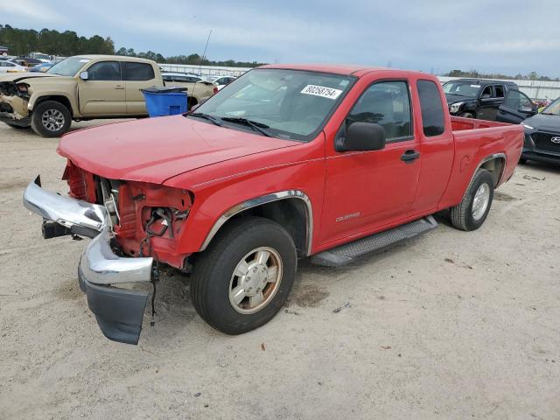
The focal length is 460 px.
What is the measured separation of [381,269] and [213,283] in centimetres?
213

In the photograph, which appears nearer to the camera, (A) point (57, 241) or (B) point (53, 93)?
(A) point (57, 241)

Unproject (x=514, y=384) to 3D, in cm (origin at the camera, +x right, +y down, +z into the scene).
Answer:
(152, 113, 297)

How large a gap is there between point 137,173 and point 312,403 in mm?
1689

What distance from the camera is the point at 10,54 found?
6931 centimetres

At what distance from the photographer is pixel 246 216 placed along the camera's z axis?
3223 mm

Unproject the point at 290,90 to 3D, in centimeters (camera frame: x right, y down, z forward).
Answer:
(9, -103, 396)

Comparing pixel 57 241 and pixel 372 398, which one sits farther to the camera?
pixel 57 241

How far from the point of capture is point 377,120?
12.9 ft

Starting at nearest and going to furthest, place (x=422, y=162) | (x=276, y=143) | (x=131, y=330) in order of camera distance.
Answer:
(x=131, y=330) < (x=276, y=143) < (x=422, y=162)

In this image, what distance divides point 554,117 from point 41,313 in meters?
10.8

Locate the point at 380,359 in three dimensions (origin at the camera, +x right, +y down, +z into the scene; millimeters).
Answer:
(684, 1019, 3145)

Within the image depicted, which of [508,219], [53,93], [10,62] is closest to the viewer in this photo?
[508,219]

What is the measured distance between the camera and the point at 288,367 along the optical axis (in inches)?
118

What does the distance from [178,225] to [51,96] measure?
896 centimetres

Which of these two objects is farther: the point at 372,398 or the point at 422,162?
the point at 422,162

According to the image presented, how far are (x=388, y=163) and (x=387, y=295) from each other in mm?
1148

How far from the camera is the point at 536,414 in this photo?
2.73m

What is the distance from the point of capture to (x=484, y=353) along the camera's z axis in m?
3.27

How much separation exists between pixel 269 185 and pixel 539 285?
9.95 feet

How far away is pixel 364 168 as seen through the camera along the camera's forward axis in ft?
12.3

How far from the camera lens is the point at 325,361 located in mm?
3066

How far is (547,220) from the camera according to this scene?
21.5ft
